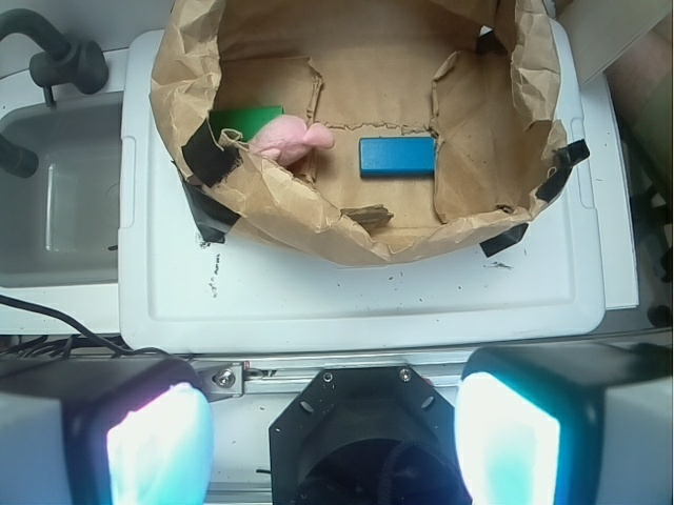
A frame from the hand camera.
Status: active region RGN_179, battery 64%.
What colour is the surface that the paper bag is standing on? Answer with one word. White
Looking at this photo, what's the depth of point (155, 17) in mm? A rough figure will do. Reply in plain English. I'd estimate 289 mm.
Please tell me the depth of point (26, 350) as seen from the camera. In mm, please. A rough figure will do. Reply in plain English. Estimated at 289 mm.
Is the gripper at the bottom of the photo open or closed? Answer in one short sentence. The gripper is open.
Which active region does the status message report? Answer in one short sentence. The active region is RGN_179.
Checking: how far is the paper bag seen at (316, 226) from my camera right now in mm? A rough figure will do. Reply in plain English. Roughly 169 mm.
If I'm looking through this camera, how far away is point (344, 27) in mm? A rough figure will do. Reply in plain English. 290 mm, roughly.
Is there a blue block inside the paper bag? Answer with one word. Yes
